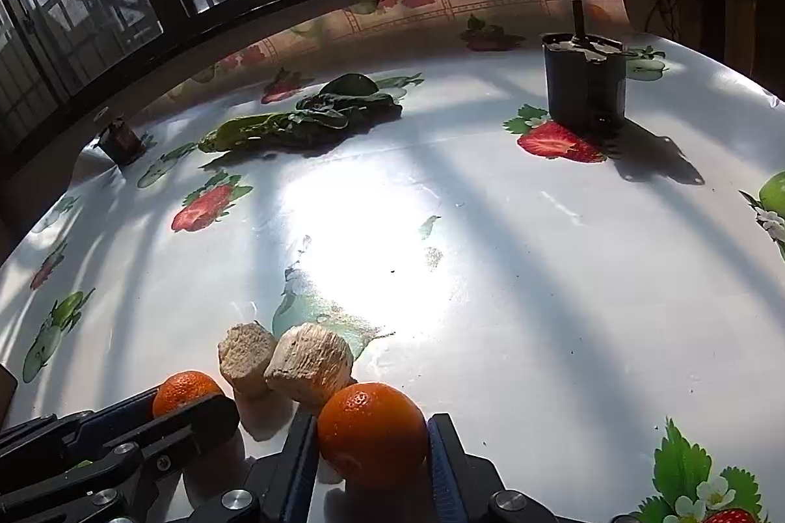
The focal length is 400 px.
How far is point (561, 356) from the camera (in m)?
0.130
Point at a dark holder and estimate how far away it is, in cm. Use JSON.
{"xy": [586, 89], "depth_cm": 19.2}
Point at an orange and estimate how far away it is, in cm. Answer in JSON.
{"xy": [372, 432], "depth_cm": 10.4}
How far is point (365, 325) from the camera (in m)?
0.165
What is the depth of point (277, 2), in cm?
84.3
